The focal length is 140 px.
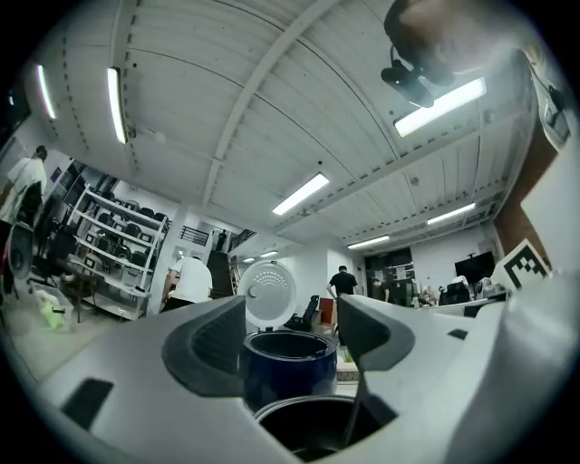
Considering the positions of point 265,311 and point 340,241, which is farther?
point 340,241

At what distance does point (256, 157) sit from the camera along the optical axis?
6.235 feet

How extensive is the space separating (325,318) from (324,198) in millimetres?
2851

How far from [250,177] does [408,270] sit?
5277mm

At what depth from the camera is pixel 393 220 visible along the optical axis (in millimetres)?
3116

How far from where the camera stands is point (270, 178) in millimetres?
2282

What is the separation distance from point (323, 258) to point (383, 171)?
2.709m

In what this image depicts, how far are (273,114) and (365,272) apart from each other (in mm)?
5373

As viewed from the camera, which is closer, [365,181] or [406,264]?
[365,181]

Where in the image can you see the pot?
[308, 436]

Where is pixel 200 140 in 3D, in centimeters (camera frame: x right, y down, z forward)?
(-137.5, -135.0, 157.6)

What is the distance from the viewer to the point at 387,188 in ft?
7.278

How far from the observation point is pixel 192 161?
193.0 cm

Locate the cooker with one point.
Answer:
(287, 363)

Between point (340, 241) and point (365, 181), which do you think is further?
point (340, 241)

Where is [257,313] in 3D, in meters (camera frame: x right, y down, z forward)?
(-0.131, 0.301, 0.449)

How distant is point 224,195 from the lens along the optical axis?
2.771 metres

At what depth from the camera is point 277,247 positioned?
5342 mm

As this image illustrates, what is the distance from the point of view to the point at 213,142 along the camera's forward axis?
1.644 metres
